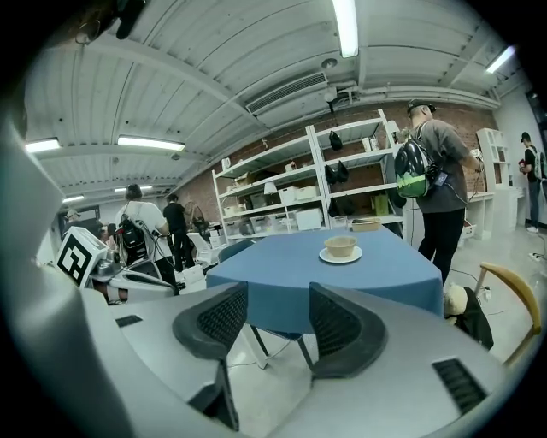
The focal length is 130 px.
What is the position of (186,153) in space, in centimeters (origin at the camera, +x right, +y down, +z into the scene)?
(-226.7, -170.0, 269.8)

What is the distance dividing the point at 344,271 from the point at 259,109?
2389mm

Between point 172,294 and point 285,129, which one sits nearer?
point 172,294

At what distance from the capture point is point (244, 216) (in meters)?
2.828

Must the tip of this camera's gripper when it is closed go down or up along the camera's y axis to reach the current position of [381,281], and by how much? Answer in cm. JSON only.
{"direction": "down", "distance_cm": 9.3}

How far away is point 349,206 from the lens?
4.709ft

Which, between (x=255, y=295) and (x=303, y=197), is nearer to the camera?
(x=255, y=295)

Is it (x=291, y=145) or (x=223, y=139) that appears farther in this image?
(x=223, y=139)

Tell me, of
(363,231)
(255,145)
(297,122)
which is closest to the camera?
(363,231)

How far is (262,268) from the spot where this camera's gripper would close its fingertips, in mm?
400

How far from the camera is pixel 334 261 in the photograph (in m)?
0.390

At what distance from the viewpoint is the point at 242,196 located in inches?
113.04

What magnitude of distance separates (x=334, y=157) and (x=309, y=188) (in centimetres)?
99.0

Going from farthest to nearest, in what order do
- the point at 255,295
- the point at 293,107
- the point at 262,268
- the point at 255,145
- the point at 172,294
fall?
1. the point at 255,145
2. the point at 293,107
3. the point at 262,268
4. the point at 255,295
5. the point at 172,294

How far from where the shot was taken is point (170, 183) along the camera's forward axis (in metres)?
4.008

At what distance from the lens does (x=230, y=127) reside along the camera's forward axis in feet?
7.827

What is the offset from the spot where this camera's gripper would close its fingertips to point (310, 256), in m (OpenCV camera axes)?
(0.147, 0.091, 0.390)

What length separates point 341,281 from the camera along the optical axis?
0.961 ft

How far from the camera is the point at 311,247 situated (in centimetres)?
58.9

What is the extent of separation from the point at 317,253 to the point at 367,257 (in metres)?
0.194

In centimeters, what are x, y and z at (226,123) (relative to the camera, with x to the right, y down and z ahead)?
(-100.8, -199.8, 221.3)

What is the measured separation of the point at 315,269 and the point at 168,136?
331.2cm

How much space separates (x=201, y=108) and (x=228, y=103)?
542mm

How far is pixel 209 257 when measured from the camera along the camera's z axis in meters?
1.904

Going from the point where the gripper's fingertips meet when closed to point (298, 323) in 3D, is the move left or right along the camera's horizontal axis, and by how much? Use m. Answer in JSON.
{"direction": "right", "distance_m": 0.072}

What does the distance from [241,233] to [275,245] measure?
1711 mm

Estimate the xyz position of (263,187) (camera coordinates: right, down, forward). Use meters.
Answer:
(-0.217, -0.588, 2.293)
